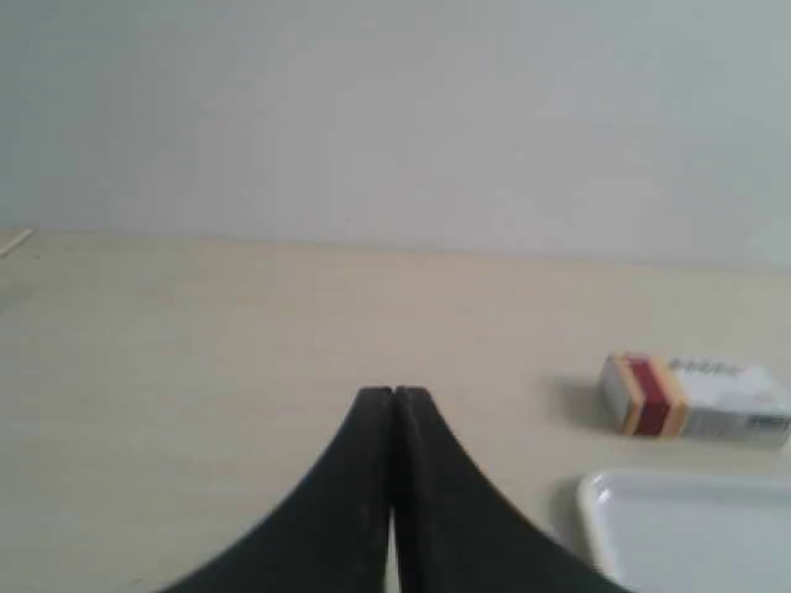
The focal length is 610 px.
fingertip plane to the tray near (618, 507): 8.2 inches.
TCP to the medicine box near (695, 395) along tool axis: 11.1 inches.
the tray near (618, 507) horizontal side vs hand: Right.
required lateral move for the medicine box near (695, 395): Right.
